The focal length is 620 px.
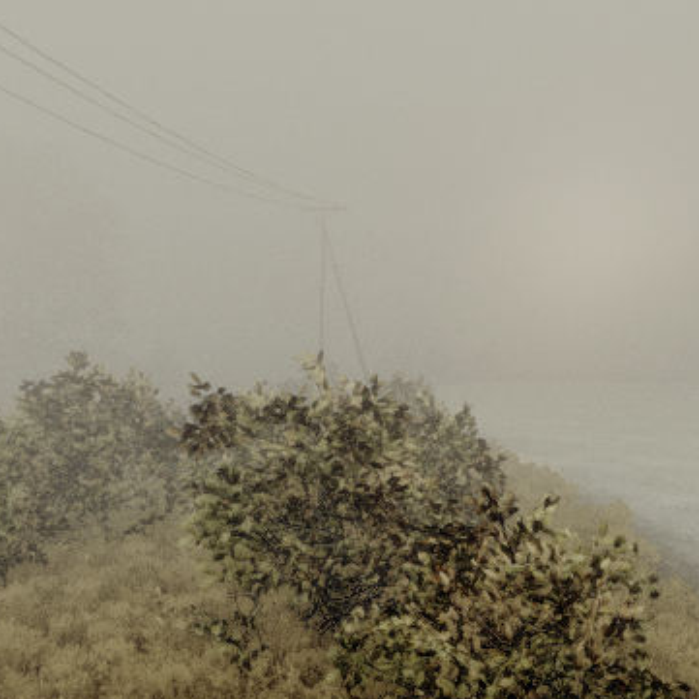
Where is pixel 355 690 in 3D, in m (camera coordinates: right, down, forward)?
(0.07, 3.71, 6.34)

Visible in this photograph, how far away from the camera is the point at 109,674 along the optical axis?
755 cm

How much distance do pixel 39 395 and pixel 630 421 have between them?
29.5 metres

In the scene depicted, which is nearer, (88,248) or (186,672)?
(186,672)

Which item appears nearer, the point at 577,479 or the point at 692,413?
the point at 577,479

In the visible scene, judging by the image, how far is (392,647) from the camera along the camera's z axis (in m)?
4.64

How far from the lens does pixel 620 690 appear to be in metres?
4.10

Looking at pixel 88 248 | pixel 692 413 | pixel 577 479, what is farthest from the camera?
pixel 88 248

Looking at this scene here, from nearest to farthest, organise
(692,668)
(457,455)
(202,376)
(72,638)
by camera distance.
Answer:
(692,668) → (72,638) → (457,455) → (202,376)

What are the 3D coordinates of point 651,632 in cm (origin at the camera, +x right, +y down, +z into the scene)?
(373, 350, 703)

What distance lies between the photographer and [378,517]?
6459 millimetres

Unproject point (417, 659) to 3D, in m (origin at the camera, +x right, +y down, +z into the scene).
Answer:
(0.54, 2.47, 4.62)

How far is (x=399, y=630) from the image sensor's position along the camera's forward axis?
4538 mm

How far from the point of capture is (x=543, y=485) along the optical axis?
51.1 ft

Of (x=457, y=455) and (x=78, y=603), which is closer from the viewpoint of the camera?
(x=78, y=603)

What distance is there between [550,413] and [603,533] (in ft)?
110
